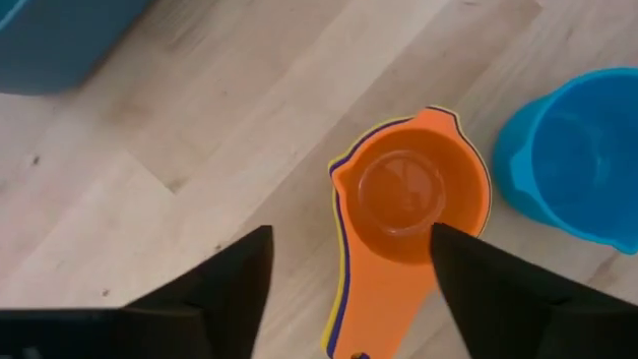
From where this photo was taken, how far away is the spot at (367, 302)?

It's 16.4 cm away.

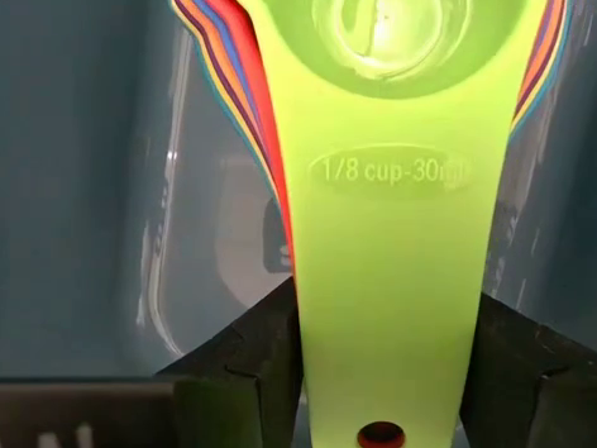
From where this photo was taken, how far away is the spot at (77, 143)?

It's 13.7 cm away.

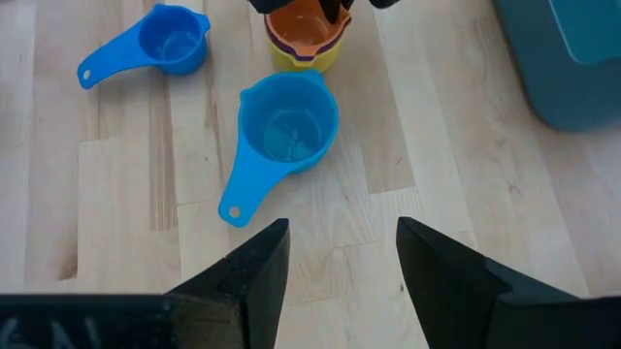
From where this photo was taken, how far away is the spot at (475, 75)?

It's 34.2 cm away.

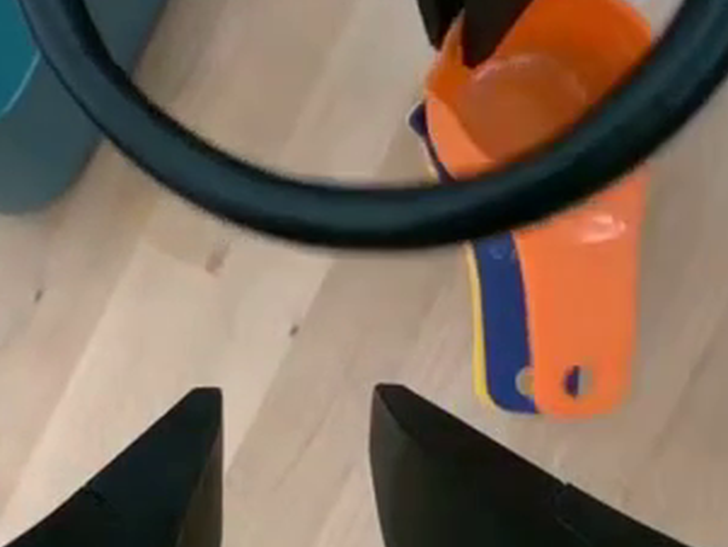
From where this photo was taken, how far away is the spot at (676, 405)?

It's 29.6 cm away.

